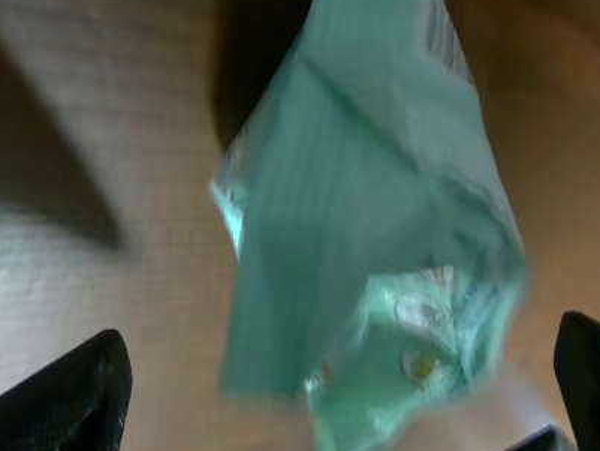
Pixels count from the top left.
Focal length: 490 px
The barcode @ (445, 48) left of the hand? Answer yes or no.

No

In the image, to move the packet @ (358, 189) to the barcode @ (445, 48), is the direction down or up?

up

